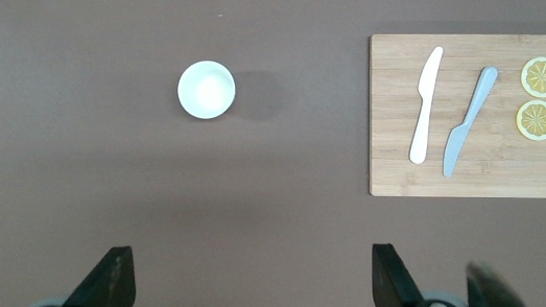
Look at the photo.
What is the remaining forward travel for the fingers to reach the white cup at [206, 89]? 410 mm in the pointing direction.
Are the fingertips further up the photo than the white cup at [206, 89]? No.
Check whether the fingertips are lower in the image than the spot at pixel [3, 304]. No.
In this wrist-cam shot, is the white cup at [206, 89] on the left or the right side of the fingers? Easy: left.
